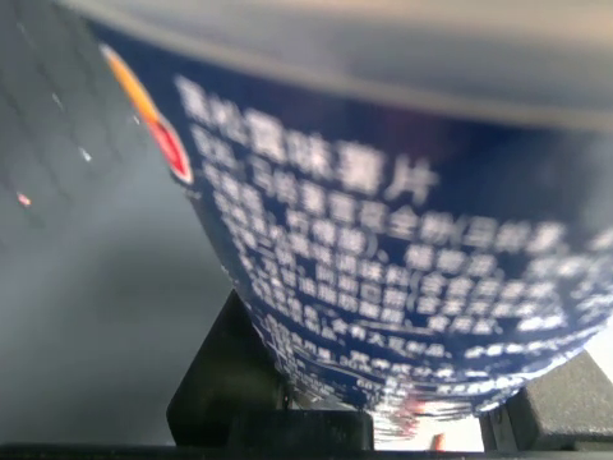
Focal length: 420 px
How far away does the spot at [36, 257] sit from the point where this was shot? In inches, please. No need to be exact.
11
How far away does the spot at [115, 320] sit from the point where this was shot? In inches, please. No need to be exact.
10
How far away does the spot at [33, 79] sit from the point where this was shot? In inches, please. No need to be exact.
10
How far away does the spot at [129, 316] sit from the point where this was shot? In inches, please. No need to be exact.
10
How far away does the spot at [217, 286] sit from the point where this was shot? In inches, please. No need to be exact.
11
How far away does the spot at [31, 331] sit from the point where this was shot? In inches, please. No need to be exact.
10
